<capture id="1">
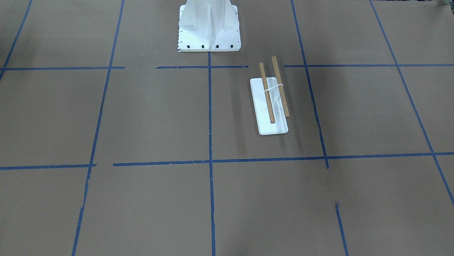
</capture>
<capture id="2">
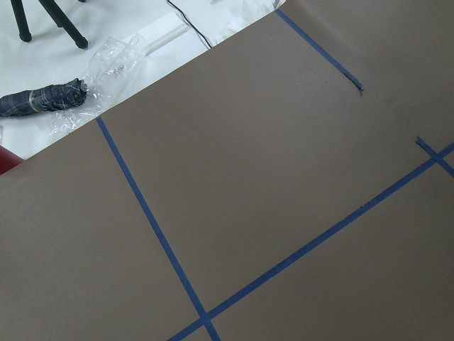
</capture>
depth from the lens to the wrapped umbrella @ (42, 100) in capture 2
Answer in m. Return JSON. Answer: {"answer_m": 0.729}
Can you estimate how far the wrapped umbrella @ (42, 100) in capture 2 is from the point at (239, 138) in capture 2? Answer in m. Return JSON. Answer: {"answer_m": 0.477}
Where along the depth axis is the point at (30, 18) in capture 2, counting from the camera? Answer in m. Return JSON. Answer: {"answer_m": 0.916}
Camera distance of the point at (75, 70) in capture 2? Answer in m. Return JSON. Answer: {"answer_m": 0.810}
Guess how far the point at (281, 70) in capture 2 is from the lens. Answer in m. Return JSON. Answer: {"answer_m": 0.588}
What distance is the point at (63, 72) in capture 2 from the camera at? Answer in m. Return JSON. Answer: {"answer_m": 0.814}
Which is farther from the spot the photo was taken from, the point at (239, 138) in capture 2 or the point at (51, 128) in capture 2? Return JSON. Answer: {"answer": "point at (51, 128) in capture 2"}
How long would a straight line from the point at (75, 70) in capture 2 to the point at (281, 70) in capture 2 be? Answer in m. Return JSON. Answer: {"answer_m": 0.523}
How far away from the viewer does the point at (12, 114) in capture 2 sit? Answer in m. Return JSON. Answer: {"answer_m": 0.755}
